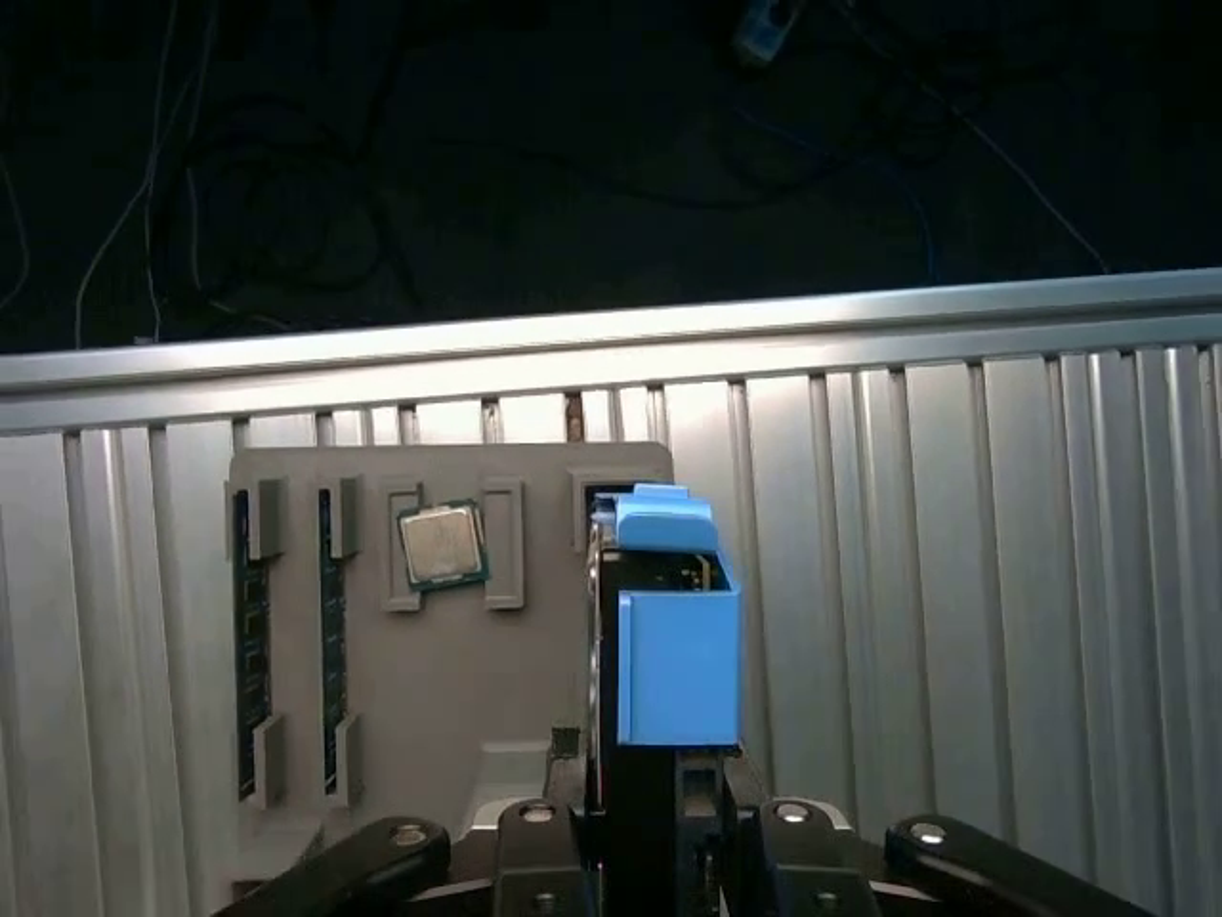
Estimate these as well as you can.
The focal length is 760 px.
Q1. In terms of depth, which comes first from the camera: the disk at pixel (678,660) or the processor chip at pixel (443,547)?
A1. the disk

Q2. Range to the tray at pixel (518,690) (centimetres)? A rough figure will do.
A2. about 36 cm

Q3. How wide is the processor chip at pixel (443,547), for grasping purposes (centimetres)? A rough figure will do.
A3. about 4 cm

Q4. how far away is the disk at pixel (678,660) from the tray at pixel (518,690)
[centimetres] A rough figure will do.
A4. about 26 cm

